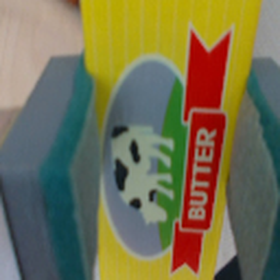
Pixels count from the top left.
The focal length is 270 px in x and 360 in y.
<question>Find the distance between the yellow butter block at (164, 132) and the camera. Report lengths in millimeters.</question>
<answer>About 80 mm from the camera.</answer>
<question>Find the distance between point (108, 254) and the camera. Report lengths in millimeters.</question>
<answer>Roughly 97 mm from the viewpoint.</answer>
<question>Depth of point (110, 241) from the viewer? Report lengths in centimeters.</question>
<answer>Around 9 cm.</answer>
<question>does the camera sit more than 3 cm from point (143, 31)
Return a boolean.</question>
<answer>true</answer>
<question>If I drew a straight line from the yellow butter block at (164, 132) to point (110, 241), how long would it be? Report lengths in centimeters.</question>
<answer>Best guess: 4 cm.</answer>
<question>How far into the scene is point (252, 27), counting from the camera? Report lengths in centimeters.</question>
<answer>That's 7 cm.</answer>
